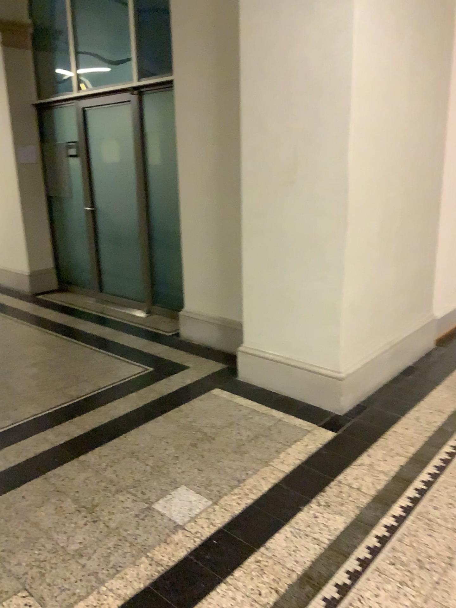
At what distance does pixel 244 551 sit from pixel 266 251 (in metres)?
1.81

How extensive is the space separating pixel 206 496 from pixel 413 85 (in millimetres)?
2648

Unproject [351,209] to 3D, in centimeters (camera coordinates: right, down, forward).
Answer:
(68, -48, 279)

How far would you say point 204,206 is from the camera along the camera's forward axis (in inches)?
158

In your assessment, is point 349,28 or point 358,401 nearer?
point 349,28

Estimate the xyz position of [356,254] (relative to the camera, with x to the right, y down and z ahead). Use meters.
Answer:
(0.73, -0.25, 2.89)

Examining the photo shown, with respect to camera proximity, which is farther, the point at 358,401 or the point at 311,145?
the point at 358,401

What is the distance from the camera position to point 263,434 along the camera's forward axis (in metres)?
2.85

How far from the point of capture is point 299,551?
200 centimetres

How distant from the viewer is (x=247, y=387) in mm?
3461

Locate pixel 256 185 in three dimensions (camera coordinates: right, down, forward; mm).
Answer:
(185, -703, 3186)

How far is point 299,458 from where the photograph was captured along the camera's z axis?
2613 mm

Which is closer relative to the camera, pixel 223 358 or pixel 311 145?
pixel 311 145

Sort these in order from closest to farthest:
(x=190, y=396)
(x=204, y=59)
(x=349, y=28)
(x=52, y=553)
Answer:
(x=52, y=553) → (x=349, y=28) → (x=190, y=396) → (x=204, y=59)

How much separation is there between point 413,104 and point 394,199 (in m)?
0.60

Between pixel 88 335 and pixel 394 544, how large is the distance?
10.6 ft

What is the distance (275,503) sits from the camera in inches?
89.5

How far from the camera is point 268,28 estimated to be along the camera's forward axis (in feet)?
9.52

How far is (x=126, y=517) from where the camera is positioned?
220 centimetres

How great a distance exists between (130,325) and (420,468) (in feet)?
9.75

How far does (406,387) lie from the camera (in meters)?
3.39

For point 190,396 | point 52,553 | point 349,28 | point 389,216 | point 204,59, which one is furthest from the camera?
point 204,59

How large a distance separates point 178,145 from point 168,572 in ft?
10.5
